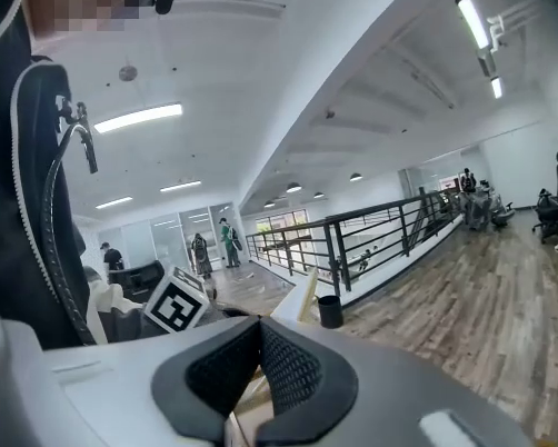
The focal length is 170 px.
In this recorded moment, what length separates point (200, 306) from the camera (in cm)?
18.0

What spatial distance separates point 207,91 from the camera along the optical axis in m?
2.34

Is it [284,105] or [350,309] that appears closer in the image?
[350,309]

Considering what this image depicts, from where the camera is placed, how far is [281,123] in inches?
82.31

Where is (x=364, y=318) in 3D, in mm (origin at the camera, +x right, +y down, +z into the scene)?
(849, 912, 1430)

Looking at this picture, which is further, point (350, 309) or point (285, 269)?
point (285, 269)

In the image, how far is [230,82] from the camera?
2296 mm

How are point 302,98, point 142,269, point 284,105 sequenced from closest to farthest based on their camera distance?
point 142,269 → point 302,98 → point 284,105

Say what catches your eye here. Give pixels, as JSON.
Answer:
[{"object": "raised slipper", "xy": [298, 294]}]

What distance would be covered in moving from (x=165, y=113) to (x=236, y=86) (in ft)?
4.49

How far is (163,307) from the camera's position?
167 millimetres

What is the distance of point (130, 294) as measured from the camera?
0.71 metres

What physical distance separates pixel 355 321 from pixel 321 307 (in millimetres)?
368

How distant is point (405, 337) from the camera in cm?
99.9

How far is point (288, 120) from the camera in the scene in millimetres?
1908

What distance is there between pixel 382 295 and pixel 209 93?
13.090 ft

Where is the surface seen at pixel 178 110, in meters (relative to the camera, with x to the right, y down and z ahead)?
(-1.270, -1.499, 1.746)

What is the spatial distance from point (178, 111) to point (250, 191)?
9.070 ft
